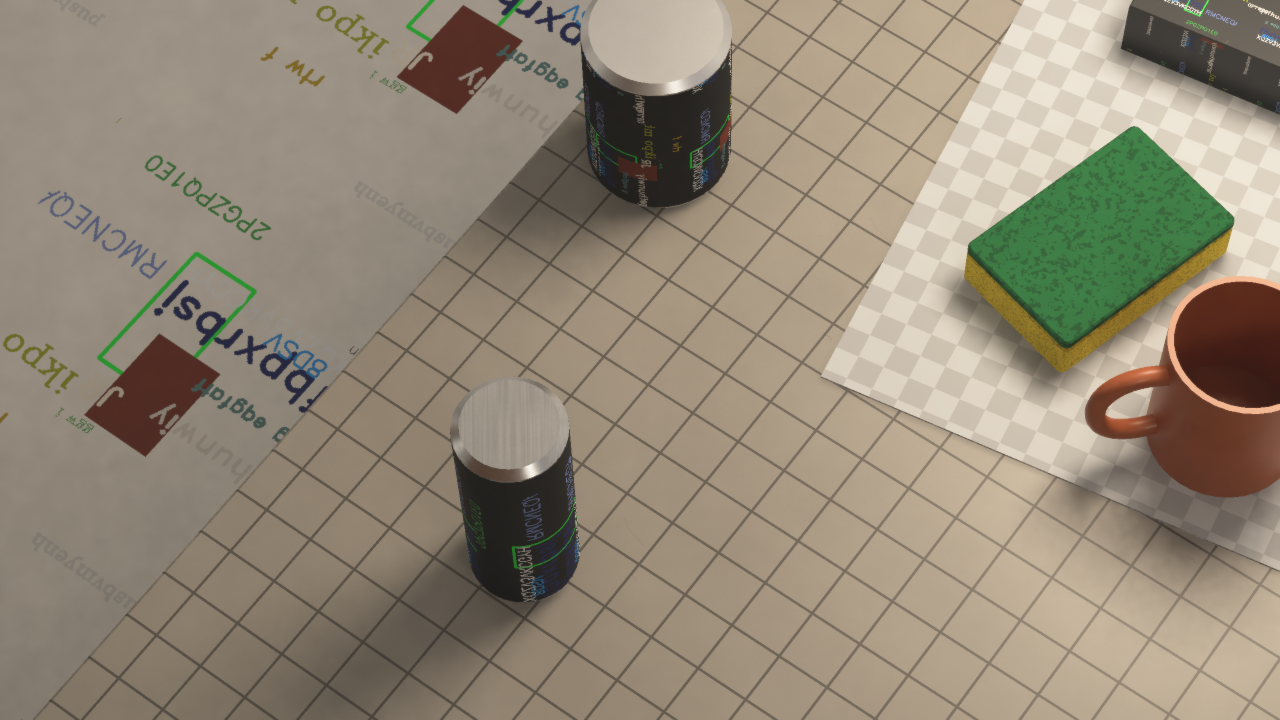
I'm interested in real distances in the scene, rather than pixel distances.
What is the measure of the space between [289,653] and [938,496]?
32.1 cm

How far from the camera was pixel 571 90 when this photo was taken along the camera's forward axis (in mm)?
2594

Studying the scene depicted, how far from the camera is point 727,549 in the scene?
1.498 m

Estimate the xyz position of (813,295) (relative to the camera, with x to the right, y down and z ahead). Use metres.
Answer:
(0.087, -0.032, 1.567)

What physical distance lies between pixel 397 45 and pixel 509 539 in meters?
1.254

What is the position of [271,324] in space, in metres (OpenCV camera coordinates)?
(-0.294, -0.028, 2.488)

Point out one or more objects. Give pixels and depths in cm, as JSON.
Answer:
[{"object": "sponge", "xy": [1098, 248], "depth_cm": 154.0}]

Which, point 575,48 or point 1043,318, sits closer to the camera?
point 1043,318

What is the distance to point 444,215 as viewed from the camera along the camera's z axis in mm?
2536

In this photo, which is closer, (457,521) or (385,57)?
(457,521)

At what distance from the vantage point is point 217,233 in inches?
99.67

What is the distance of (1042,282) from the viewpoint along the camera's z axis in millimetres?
1531

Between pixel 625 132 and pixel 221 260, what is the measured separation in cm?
103.8

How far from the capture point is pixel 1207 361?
5.026 feet

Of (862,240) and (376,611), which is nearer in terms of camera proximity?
(376,611)

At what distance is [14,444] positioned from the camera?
244.0 centimetres

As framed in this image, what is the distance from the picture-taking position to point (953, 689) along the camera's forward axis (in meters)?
1.460

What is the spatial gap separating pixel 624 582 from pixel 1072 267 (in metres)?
0.271
